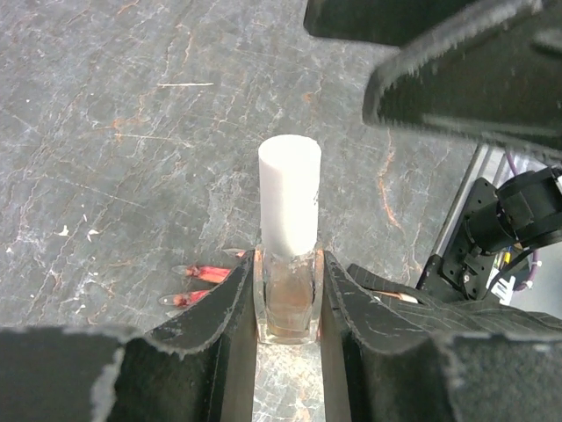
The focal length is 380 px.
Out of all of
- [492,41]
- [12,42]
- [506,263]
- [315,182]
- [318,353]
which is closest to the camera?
[492,41]

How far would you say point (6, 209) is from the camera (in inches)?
14.36

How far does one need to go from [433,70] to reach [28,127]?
1.451 feet

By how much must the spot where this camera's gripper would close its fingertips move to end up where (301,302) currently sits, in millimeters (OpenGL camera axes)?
(3, -9, 32)

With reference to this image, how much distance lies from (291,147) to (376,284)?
36.3 centimetres

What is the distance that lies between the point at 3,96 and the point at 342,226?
0.402m

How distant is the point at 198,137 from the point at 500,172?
1.622ft

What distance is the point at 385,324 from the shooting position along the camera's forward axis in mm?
80

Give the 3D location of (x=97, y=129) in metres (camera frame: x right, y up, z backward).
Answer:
(-0.202, 0.089, -0.424)

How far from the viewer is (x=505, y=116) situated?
85 mm

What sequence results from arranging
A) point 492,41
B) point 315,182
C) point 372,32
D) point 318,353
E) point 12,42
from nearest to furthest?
point 492,41, point 315,182, point 372,32, point 318,353, point 12,42

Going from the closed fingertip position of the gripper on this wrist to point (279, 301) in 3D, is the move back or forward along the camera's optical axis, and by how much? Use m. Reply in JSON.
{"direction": "back", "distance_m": 0.032}

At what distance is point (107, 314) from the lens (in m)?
0.357

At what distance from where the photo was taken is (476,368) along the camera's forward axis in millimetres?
32

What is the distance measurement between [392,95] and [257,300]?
72 millimetres

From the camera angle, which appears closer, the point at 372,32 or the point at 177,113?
the point at 372,32

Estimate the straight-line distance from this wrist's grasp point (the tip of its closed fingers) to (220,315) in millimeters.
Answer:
65

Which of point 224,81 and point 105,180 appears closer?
point 105,180

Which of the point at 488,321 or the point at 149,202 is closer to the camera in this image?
the point at 149,202

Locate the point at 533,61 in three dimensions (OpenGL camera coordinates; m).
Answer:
(0.053, 0.031, -0.077)

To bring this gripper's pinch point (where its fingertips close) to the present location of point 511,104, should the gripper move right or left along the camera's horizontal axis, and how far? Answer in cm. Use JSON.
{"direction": "right", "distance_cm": 4.9}

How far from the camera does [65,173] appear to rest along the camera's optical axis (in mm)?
395

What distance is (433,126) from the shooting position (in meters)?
0.084

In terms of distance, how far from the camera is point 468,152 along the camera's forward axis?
61.2 centimetres

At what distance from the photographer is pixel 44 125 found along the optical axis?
40.8 centimetres

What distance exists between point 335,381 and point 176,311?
314mm

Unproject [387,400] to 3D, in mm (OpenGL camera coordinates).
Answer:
(15, -26, -52)
